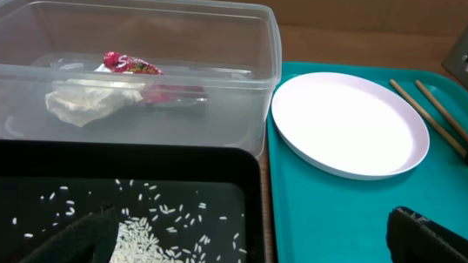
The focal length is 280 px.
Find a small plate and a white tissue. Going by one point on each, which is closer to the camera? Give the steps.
Small plate: pixel (351, 126), depth ≈ 35.2 cm
White tissue: pixel (83, 100), depth ≈ 26.3 cm
Compare the depths: 26.3 < 35.2
Answer: white tissue
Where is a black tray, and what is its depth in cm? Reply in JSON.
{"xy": [197, 174], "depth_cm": 26.9}
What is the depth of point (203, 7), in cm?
36.4
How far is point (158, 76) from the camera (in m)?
0.23
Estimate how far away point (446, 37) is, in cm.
61.6
